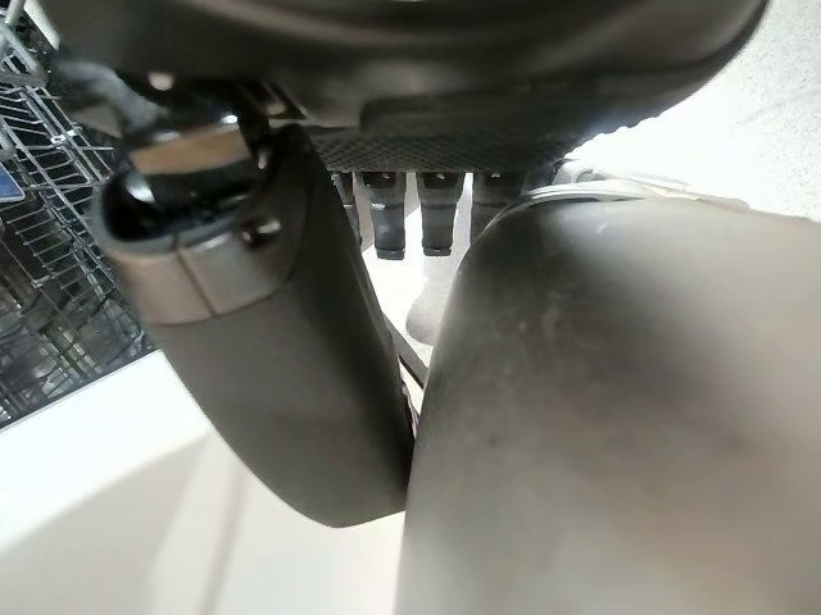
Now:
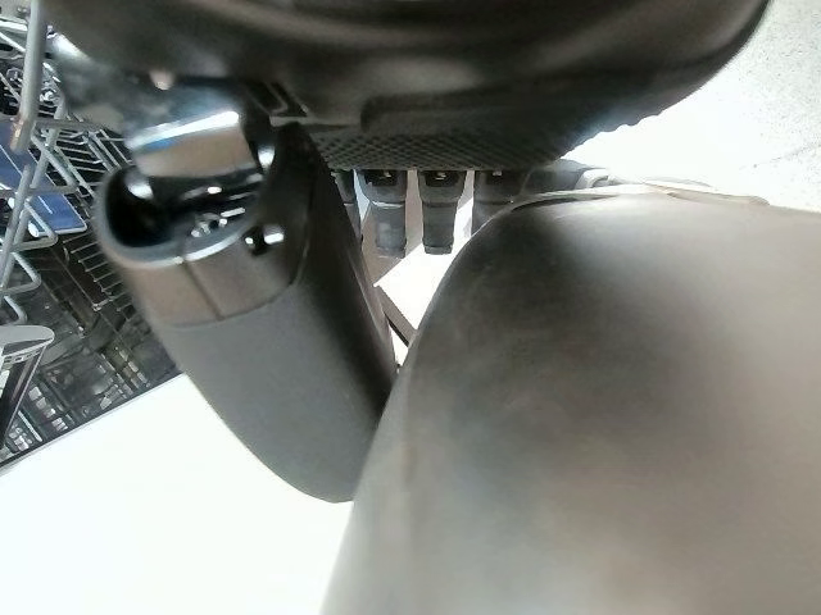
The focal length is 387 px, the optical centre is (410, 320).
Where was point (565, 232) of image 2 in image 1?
[589, 244]
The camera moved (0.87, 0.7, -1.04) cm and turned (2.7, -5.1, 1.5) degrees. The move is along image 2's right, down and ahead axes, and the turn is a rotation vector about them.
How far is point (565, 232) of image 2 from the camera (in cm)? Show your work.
Match in image 1: (589, 244)
Lens distortion: small
Without the rotation = (589, 244) rotated by (-2.7, 5.1, -1.5) degrees = (629, 254)
Shift in x = 629 - 565 = 64 px
Pixels from centre = 629 - 410 = 219 px
Depth = (focal length * move right - pixels from centre * move ahead) / shift = (387 * 0.87 - 219 * (-1.04)) / 64 = (336.69 - (-227.76)) / 64 = 564.45 / 64 = 8.8 cm
